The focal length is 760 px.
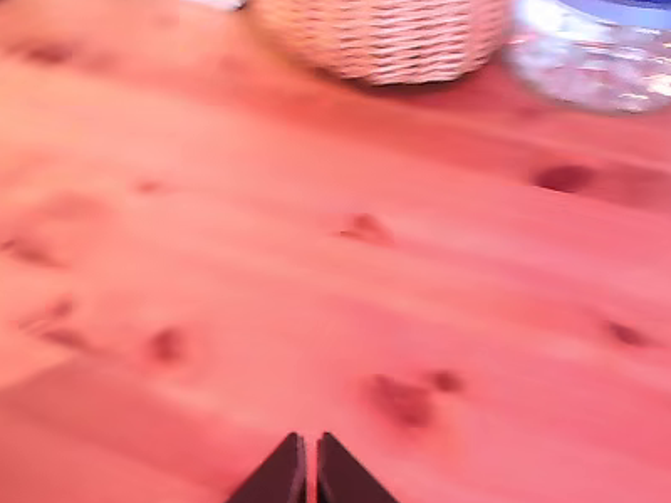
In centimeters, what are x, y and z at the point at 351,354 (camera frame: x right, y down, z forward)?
(0.9, 5.6, 40.9)

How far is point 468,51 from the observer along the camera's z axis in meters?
0.576

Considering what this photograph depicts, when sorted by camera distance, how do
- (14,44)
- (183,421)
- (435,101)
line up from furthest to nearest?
(14,44) → (435,101) → (183,421)

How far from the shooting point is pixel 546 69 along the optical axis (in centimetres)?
58.1

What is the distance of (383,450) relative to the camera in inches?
14.45

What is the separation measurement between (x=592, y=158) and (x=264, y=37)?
0.284 meters

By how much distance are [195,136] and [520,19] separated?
0.253 m

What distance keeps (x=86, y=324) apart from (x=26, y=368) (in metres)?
0.040

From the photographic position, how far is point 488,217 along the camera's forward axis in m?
0.494

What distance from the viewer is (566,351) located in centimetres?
41.6

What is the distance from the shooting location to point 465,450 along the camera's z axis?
369mm

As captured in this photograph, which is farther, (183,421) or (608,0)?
(608,0)

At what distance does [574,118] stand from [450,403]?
28.0cm

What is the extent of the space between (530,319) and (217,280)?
18.1 centimetres

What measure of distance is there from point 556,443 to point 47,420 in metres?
0.253

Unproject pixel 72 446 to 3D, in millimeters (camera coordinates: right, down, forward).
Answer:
(-128, 96, 362)

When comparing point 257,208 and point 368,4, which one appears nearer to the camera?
point 257,208

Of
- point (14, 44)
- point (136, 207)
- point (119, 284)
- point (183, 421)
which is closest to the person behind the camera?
point (183, 421)

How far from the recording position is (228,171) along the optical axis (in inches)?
20.40

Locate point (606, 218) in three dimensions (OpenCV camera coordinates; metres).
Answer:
(0.172, -0.020, 0.496)

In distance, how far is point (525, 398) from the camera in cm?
39.3

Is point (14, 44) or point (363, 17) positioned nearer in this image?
point (363, 17)

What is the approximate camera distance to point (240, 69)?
23.98 inches
